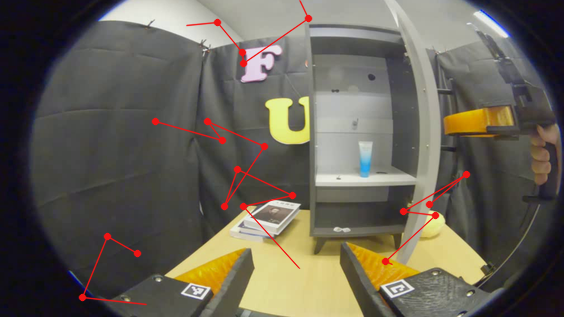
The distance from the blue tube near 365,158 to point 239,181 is 85.7 centimetres.
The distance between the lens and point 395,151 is 72.3 centimetres.
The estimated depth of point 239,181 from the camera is 118.6 centimetres.
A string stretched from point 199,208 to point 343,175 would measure 99.9 centimetres.
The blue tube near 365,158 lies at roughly 57.9 centimetres from the camera.
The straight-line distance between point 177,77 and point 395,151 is 138.9 centimetres.
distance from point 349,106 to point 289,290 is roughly 90.4 centimetres
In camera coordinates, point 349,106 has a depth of 78.6 centimetres.
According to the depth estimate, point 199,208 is 112.3 centimetres from the camera.
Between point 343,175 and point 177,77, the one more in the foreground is point 343,175.
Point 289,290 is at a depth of 43.0 centimetres.
